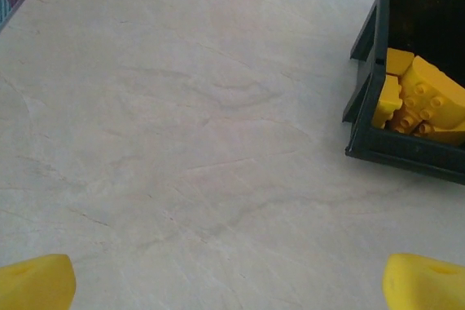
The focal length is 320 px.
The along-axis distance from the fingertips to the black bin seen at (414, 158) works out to 6.2in.
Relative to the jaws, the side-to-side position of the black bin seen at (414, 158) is 6.0in to the right.
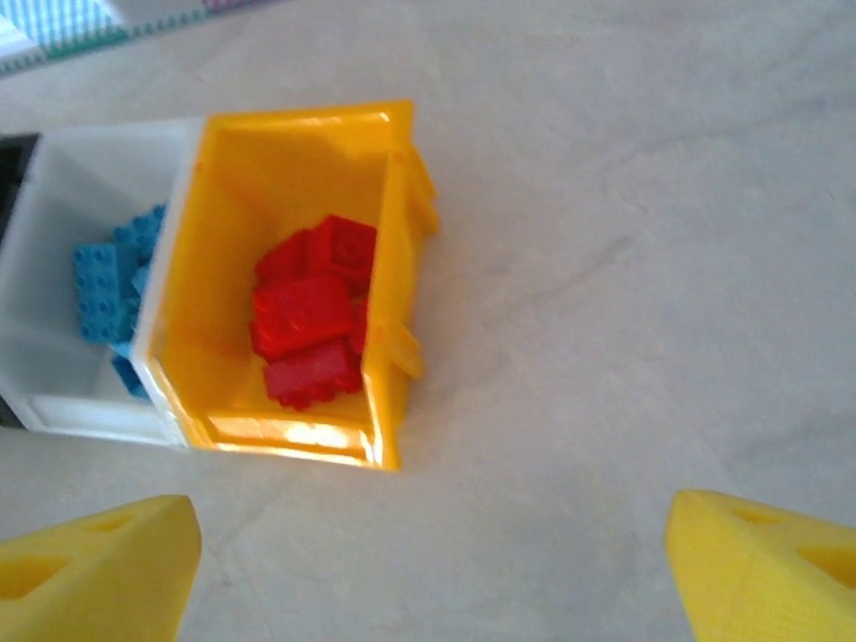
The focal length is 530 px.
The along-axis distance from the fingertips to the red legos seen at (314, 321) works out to 7.0in.
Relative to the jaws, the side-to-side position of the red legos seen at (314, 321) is 2.3in to the left.
